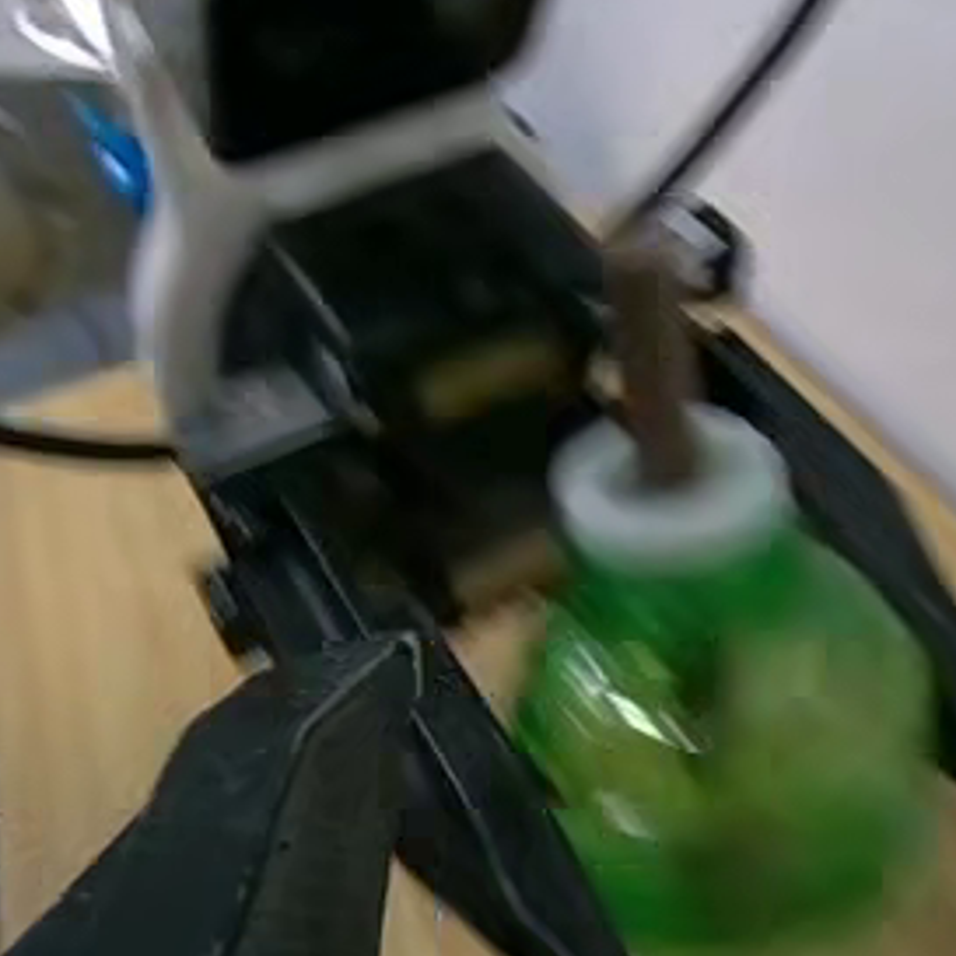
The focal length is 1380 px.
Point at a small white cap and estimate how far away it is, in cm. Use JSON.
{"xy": [733, 509], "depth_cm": 12.1}
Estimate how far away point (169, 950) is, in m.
0.065
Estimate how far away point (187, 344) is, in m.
0.178
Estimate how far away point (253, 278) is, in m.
0.170
